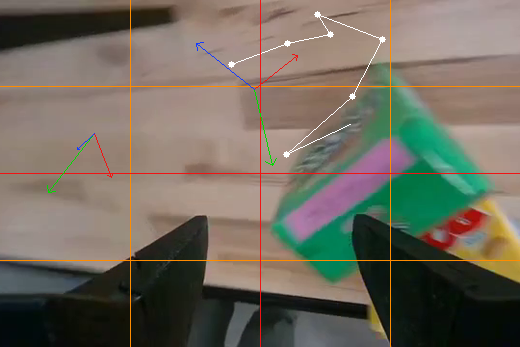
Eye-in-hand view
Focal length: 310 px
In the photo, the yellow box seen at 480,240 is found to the right of the gripper.
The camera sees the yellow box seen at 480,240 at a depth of 6 in.
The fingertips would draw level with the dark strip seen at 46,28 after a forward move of 7 in.
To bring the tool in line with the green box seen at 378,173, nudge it right.
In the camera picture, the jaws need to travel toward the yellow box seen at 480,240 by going down.
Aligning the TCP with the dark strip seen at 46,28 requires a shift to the left.
